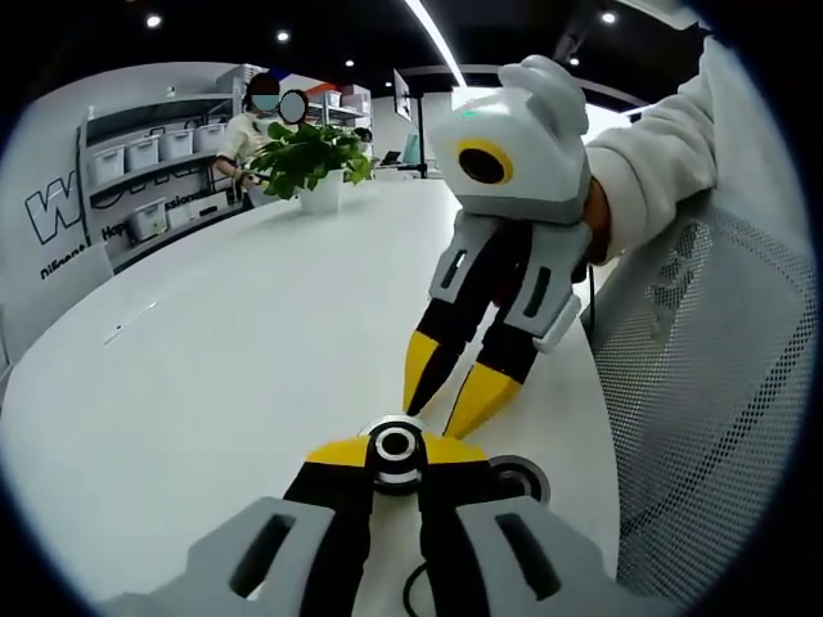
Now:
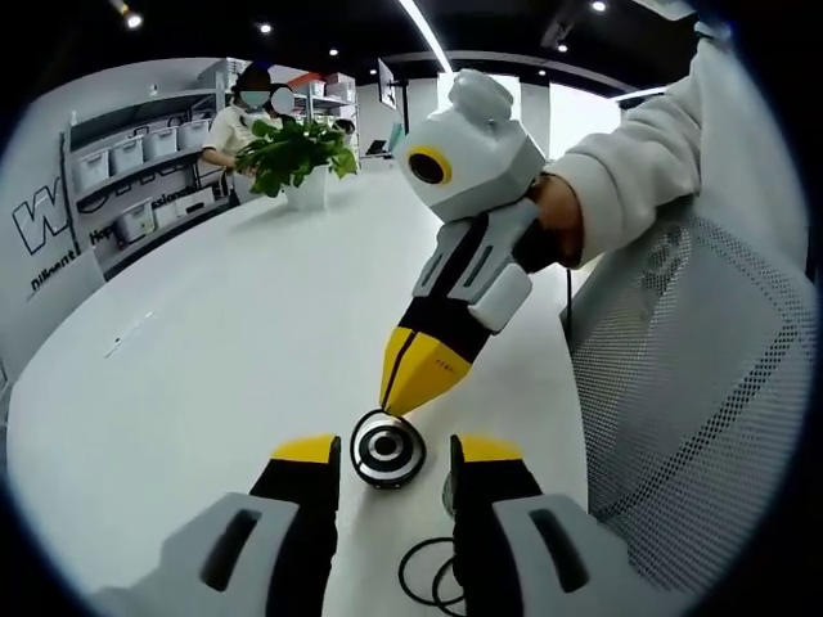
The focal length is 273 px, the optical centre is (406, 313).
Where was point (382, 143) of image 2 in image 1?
[396, 154]
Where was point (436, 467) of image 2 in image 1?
hidden
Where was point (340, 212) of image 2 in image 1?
[355, 217]
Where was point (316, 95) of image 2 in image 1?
[332, 106]
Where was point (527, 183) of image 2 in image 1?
moved
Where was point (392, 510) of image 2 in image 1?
[402, 517]
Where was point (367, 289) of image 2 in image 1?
[380, 287]
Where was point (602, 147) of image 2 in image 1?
[623, 140]
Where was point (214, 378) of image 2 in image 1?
[213, 369]
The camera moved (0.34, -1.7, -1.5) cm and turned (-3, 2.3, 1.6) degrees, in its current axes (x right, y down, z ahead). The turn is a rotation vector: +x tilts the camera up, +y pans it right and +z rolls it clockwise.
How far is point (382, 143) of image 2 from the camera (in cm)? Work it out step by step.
Same point in image 1: (396, 154)
Lens distortion: too large to triangulate
Depth by eye ≈ 186.5 cm
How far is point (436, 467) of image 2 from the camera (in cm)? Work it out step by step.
Same point in image 1: hidden, so can't triangulate
Depth by eye ≈ 14.8 cm
